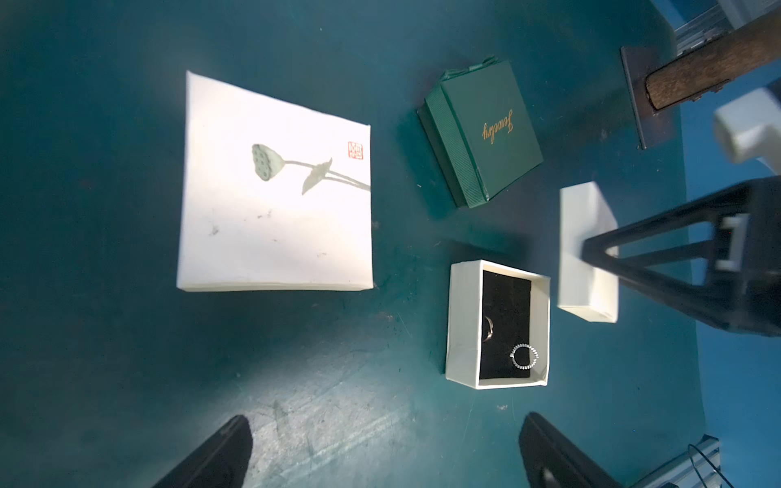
In the displayed image, does the lift-off lid box seen at (463, 321) lie down or up relative to the larger cream box seen at (275, 190)? Answer: Down
To line up sideways with the lift-off lid box seen at (463, 321), should the gripper move to the left or to the right? Answer: Right
Say the robot moves its gripper 20 cm forward in the direction it's pointing. Would the fingertips end up short of where they'd be level with the lift-off lid box seen at (463, 321)? Write 1 for yes and 0 for no. Answer: 0
Pretend the robot grabs the larger cream box seen at (275, 190) and brings it to the lift-off lid box seen at (463, 321). Does the gripper carry it left or right in the frame? Answer: Right
Would the closed green jewelry box seen at (482, 135) need to travel left to come in line with the gripper, which stays still? Write 1 for yes and 0 for no. Answer: 1
Seen from the camera, does the larger cream box seen at (275, 190) appear farther or closer than the lift-off lid box seen at (463, 321)? Answer: Closer
